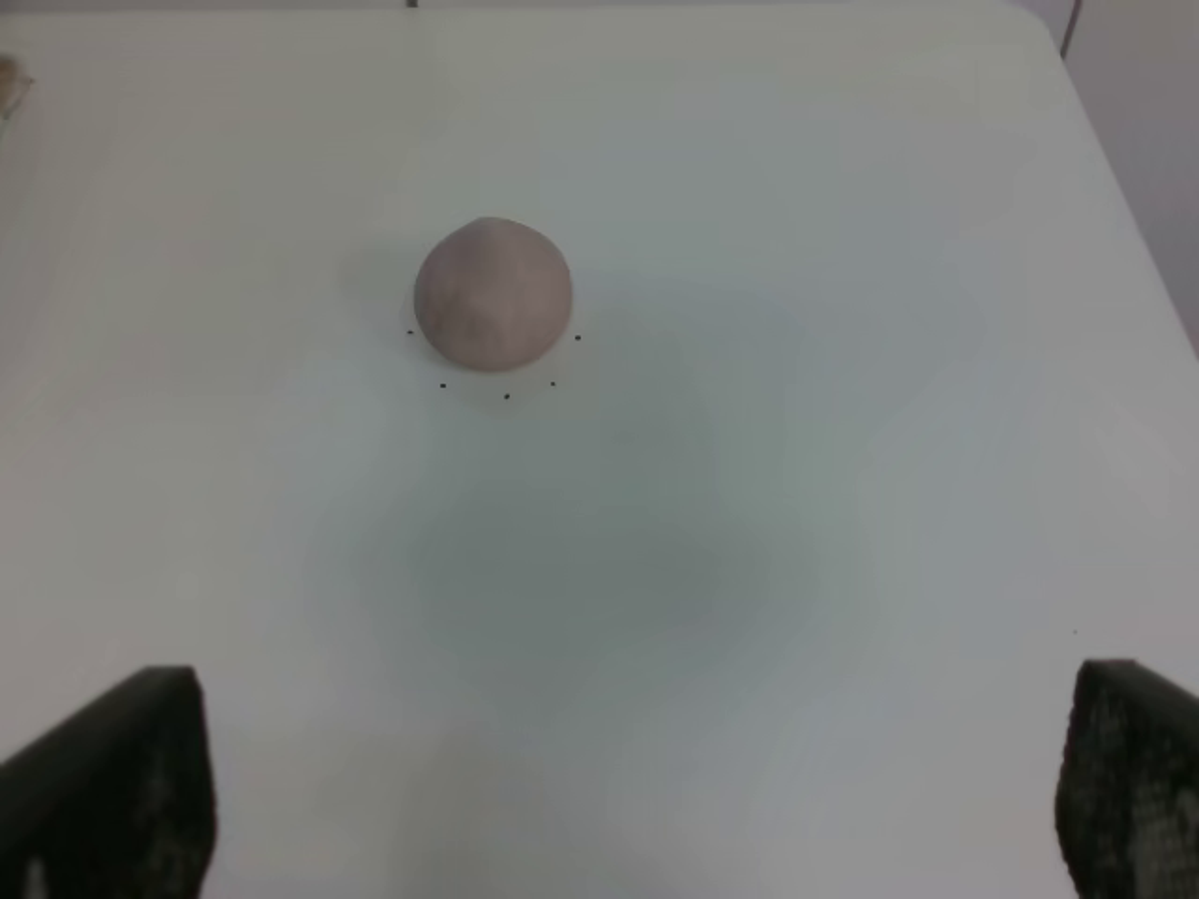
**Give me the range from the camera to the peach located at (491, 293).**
It's roughly 47.2 cm from the lens.

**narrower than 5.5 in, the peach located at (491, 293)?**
yes

